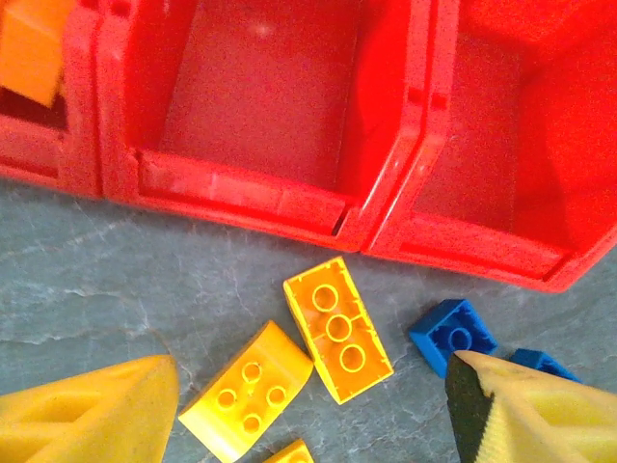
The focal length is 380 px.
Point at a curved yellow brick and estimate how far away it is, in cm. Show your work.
Location: (246, 391)
Edge pixels: (203, 443), (296, 345)
Apparent size = sqrt((296 - 203)**2 + (443 - 345)**2) = 135 px
True size ~ 6.0 cm
Distance from the camera = focal length * true size / apparent size = 380 * 6.0 / 135 = 16.9 cm
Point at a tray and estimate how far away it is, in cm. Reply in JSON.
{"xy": [386, 207], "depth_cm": 17.0}
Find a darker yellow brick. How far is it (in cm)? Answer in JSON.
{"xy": [337, 328], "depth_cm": 18.8}
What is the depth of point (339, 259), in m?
0.190
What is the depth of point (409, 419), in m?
0.208
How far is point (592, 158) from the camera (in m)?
0.197
